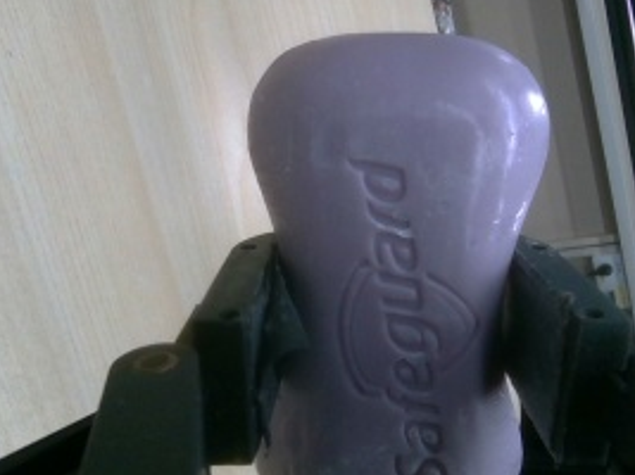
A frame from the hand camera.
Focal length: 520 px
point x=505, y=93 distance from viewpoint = 7.0 centimetres.
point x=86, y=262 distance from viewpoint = 18.5 centimetres.
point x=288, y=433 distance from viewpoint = 8.1 centimetres.
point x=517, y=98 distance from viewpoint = 7.1 centimetres.
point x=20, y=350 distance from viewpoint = 16.4 centimetres.
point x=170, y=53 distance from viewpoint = 22.9 centimetres.
